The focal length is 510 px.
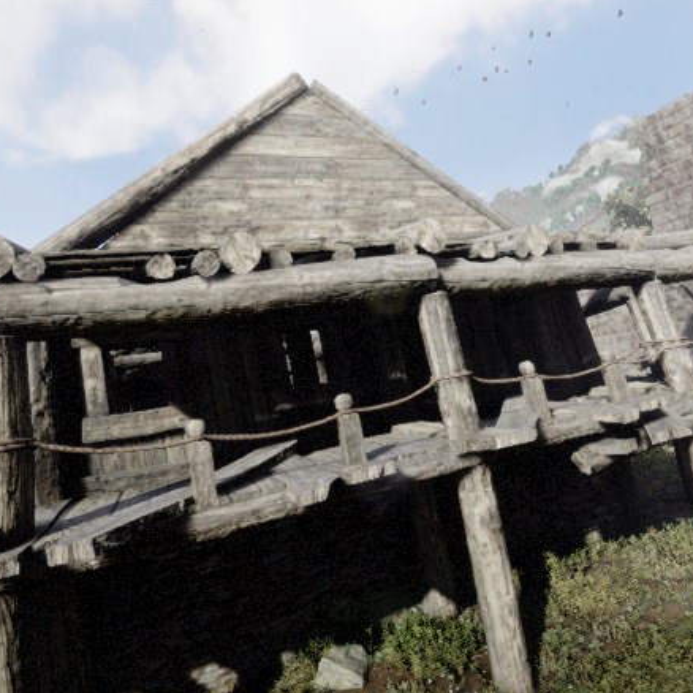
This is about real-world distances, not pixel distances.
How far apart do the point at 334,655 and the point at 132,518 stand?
3.81 m

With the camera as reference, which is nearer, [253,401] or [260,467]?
[260,467]

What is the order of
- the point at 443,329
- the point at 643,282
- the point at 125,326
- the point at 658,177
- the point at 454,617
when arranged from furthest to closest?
1. the point at 658,177
2. the point at 643,282
3. the point at 454,617
4. the point at 443,329
5. the point at 125,326

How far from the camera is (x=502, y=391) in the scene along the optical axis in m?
8.93

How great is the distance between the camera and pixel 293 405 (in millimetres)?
7400

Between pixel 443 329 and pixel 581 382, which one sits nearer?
pixel 443 329

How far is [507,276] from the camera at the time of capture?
6709 mm

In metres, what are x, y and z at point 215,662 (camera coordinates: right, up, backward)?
(-1.66, -4.07, -6.43)

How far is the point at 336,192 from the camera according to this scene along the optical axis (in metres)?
8.82

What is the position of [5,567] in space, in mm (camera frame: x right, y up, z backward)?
(-2506, -1642, -3866)

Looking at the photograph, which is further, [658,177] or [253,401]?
[658,177]

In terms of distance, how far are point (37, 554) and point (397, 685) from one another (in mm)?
4177

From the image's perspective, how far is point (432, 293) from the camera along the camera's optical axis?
6.11 m

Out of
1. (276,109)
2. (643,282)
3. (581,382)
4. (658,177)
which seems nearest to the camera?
(643,282)

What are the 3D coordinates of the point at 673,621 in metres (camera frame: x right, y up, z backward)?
(4.09, -3.43, -5.83)

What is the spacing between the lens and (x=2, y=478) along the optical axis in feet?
14.3

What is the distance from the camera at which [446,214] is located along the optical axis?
9.47 metres

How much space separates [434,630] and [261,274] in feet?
16.4

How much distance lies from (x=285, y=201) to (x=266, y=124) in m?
1.29

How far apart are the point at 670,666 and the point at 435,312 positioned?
465cm

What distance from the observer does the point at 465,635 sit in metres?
6.34

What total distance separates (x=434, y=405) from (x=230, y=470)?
390cm

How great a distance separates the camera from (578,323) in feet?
31.8
